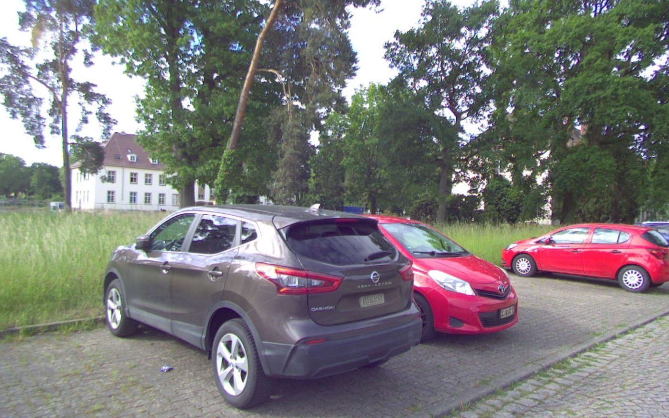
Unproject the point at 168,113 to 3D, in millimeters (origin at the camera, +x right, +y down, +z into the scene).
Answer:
(-10404, -5764, 29478)

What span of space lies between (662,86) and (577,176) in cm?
1311

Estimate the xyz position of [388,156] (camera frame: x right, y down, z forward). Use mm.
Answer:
(4045, -3796, 35698)

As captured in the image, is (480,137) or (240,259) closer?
(240,259)

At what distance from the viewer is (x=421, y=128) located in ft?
115

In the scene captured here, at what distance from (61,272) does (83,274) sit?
57 cm

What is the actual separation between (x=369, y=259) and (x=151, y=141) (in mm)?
30642

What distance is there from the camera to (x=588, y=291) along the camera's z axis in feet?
34.1

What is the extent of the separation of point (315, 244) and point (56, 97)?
43957 millimetres

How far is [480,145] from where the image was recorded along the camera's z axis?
34827 mm

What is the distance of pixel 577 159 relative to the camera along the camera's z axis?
1482 inches

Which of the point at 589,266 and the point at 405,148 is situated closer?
the point at 589,266

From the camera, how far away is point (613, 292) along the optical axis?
10448mm

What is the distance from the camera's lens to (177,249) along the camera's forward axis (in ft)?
15.3

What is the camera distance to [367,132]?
222 feet

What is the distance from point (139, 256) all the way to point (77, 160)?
3979 centimetres

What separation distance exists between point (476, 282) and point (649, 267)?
723 centimetres

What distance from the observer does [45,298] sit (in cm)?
625

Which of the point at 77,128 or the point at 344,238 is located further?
the point at 77,128

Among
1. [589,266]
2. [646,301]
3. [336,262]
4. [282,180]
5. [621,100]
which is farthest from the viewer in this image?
[621,100]

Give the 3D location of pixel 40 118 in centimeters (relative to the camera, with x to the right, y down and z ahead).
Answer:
(-2586, -764, 4094)

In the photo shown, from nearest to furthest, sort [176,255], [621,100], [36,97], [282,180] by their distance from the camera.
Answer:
[176,255] < [282,180] < [621,100] < [36,97]

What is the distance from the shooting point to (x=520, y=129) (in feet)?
108
